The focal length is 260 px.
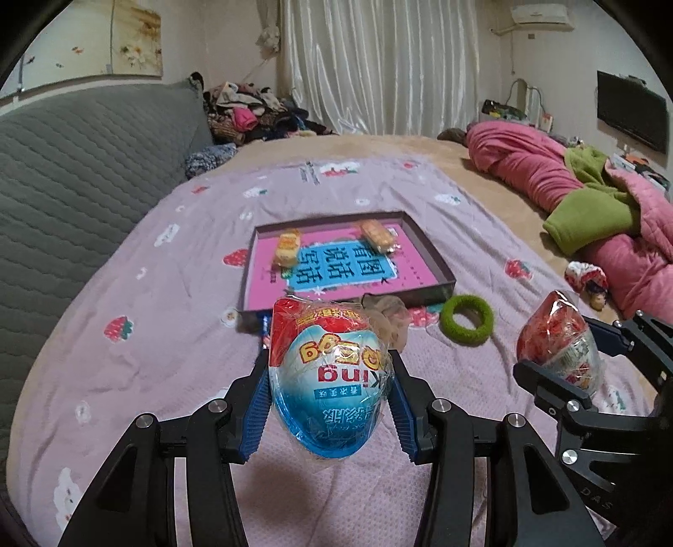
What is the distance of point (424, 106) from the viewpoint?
219.4cm

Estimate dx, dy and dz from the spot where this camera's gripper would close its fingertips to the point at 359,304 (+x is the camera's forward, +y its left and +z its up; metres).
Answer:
(0.169, -0.031, 0.017)

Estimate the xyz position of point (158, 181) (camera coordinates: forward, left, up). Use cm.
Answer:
(82.3, 71.1, 43.4)

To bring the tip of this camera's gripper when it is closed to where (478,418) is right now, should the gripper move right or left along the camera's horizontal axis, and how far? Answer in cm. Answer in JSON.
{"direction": "right", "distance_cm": 5.1}

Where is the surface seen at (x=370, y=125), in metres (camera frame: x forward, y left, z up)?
(2.233, -0.381, 1.638)

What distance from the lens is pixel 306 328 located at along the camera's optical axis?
0.103 meters

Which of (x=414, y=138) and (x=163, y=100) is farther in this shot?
(x=414, y=138)

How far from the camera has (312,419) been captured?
0.085 metres

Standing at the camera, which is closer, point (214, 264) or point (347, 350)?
point (347, 350)

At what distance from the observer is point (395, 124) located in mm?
2293

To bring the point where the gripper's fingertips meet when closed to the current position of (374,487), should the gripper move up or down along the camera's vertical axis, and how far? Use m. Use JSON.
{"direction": "down", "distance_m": 0.137}

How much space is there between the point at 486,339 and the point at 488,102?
3.399 metres

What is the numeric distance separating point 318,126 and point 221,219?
185.2cm

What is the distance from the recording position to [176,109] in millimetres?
943

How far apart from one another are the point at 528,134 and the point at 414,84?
209.8cm

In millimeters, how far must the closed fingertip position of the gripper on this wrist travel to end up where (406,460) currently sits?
151

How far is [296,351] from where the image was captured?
0.097 m

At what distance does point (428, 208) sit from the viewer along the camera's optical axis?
56.6 centimetres

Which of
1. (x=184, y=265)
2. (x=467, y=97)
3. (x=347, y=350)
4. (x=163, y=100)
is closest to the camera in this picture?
(x=347, y=350)

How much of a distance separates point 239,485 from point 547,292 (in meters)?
0.515

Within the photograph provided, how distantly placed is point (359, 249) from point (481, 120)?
3.150m

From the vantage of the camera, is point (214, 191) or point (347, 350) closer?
point (347, 350)

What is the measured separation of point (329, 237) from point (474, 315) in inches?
11.75

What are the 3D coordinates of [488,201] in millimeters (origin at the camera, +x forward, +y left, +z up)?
(634, -457, 254)

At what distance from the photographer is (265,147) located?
130.5 centimetres

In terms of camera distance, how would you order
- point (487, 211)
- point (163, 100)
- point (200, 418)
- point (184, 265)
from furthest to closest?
point (163, 100) > point (487, 211) > point (184, 265) > point (200, 418)

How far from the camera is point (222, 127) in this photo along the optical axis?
1.396 m
